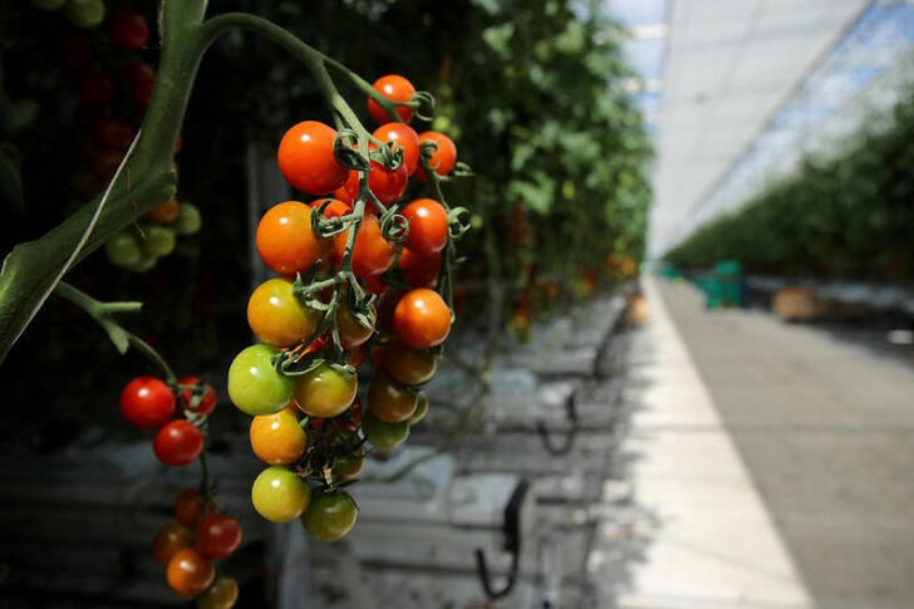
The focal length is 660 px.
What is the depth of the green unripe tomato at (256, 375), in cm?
30.6
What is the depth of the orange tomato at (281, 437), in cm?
32.0
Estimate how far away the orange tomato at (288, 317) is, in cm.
29.2
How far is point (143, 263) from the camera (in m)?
0.58
